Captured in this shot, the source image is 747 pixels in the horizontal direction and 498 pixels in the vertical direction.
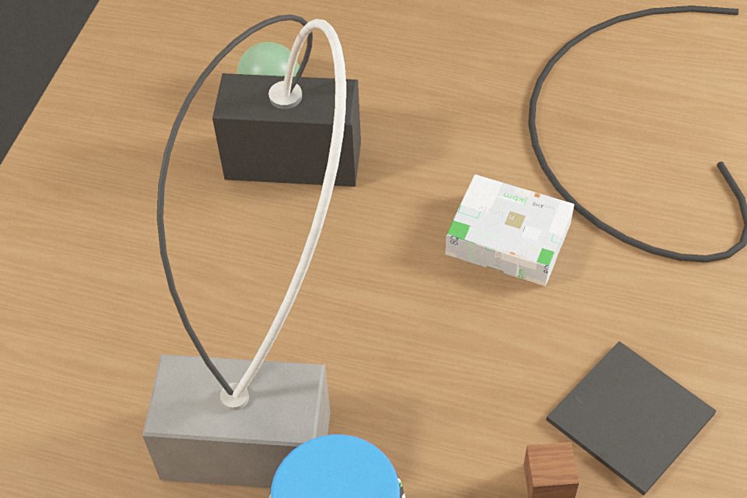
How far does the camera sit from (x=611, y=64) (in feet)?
3.618

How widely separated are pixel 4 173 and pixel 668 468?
61.3 cm

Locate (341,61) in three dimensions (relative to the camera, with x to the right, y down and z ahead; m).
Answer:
(-0.020, -0.113, 0.715)

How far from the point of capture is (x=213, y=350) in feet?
3.056

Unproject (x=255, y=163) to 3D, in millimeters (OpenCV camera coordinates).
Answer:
(-101, -73, 1008)

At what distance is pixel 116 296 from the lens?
3.161 ft

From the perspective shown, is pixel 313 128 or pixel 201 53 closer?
pixel 313 128

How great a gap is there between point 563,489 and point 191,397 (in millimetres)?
269

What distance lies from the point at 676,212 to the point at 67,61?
1.900ft

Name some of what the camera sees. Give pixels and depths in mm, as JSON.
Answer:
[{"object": "tile", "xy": [631, 417], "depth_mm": 881}, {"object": "block", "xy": [551, 471], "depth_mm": 830}]

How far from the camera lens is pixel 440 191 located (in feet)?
3.344

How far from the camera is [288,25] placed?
1.144 metres

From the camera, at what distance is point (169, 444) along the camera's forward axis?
0.816 meters

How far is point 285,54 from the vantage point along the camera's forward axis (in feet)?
3.446

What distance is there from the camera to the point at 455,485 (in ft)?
2.821

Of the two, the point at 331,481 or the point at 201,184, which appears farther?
the point at 201,184

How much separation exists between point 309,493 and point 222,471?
12.5 centimetres

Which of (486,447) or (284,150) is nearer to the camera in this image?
(486,447)
